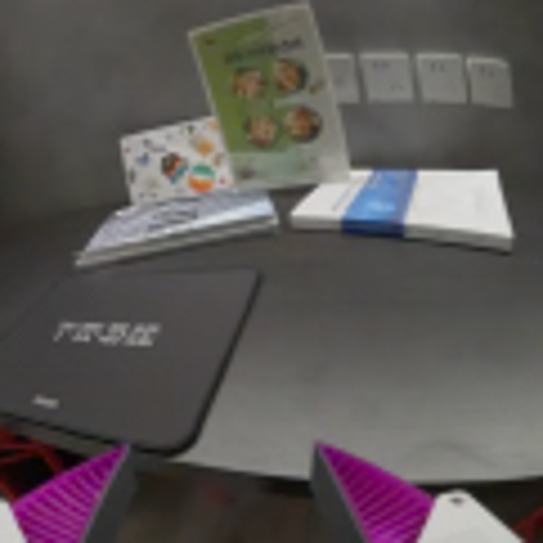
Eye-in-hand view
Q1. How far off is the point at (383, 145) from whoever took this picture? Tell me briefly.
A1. Depth: 0.683 m.

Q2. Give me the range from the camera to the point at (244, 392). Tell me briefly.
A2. 0.289 m, roughly.

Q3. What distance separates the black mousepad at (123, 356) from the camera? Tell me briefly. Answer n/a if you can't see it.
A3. Roughly 0.336 m from the viewpoint.

